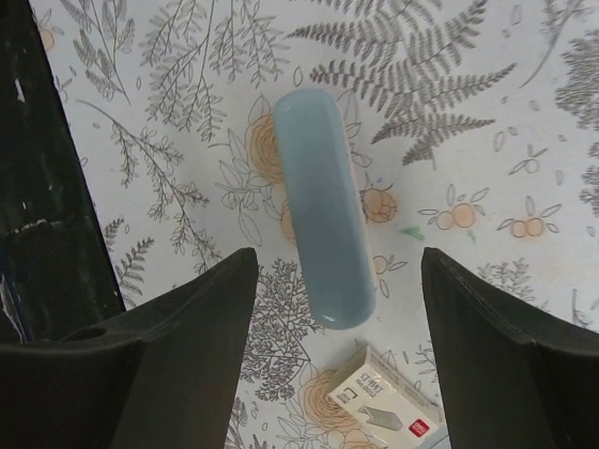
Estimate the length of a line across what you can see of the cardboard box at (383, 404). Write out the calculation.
Physical span ≈ 3.3 cm
Endpoints: (363, 428), (404, 380)
Apparent span = √((404 − 363)² + (428 − 380)²) = 63 px
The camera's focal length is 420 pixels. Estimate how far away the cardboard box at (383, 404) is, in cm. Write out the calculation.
Depth = focal length × physical span ÷ apparent span = 420 × 3.3 ÷ 63 = 22.0 cm
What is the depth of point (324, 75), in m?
0.210
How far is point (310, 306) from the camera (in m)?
0.186
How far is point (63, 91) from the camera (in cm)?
22.1
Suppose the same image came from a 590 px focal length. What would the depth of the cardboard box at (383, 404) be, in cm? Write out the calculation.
Depth = focal length × physical span ÷ apparent span = 590 × 3.3 ÷ 63 = 30.9 cm
